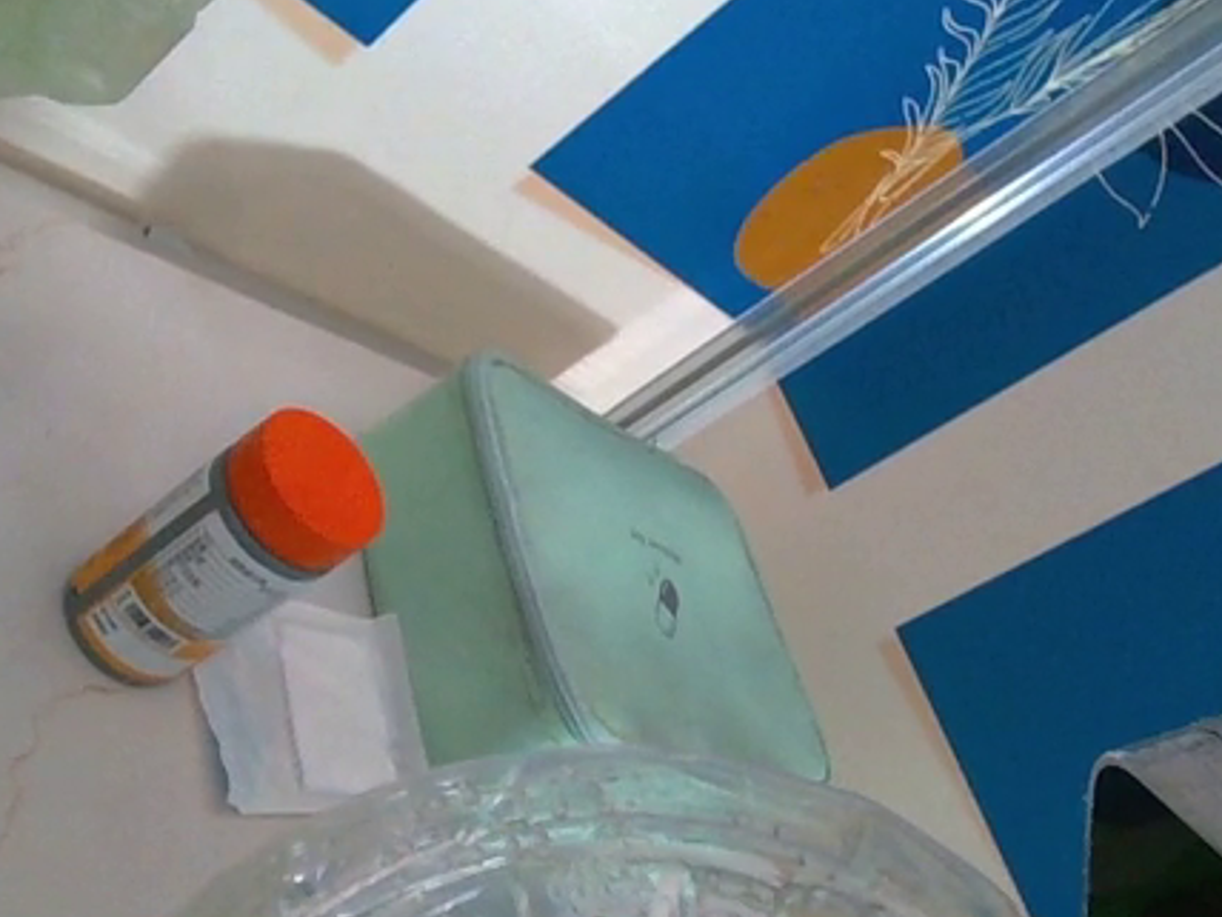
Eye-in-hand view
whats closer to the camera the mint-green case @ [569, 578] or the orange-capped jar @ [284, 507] The orange-capped jar.
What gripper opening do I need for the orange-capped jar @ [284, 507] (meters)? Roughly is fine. 0.05 meters.
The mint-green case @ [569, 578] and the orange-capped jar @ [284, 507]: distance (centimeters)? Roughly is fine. 18 centimeters.
